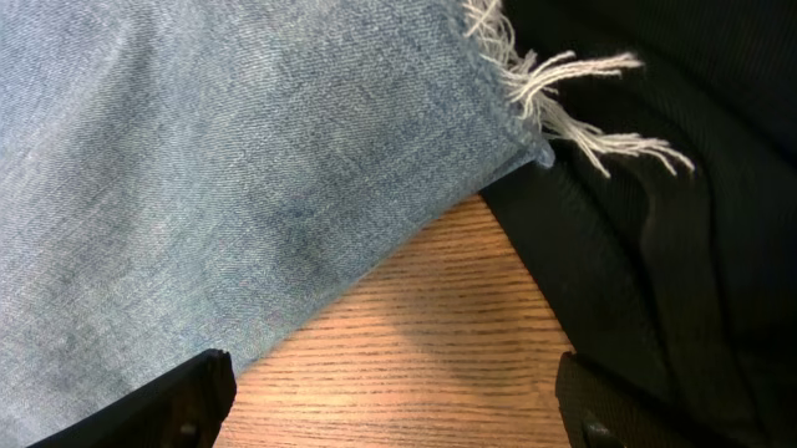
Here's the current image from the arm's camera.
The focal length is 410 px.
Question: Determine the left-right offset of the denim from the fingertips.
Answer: 4.3 cm left.

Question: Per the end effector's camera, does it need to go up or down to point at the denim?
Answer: Up.

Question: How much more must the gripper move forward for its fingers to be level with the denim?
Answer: ~4.2 cm.

